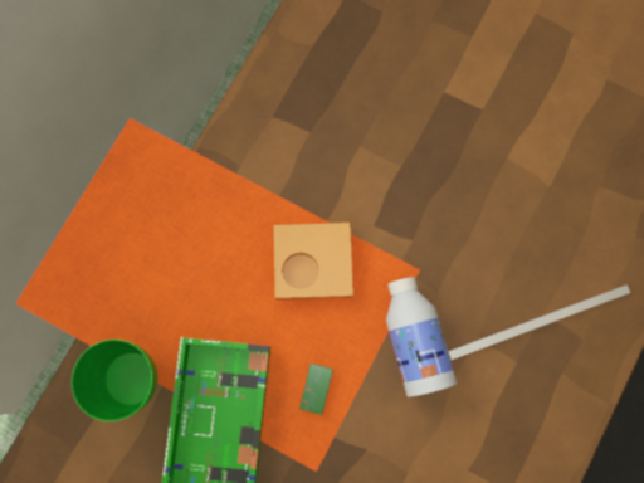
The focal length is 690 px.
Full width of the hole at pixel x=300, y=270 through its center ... 1.6 in
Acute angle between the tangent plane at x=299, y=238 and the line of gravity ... 90°
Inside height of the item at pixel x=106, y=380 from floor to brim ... 2.9 in
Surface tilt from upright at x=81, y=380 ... 5°
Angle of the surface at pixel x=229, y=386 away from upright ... 90°
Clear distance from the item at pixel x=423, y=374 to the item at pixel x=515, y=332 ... 0.5 in
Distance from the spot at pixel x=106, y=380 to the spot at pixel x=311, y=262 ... 10.3 in
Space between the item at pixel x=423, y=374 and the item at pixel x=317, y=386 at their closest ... 2.8 in
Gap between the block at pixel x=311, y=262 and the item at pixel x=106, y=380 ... 5.7 in
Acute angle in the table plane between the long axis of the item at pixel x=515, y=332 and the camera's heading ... 68°
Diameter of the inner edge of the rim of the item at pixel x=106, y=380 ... 3.1 in
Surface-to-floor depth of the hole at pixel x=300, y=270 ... 0.6 in
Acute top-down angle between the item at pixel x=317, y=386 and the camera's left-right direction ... 76°
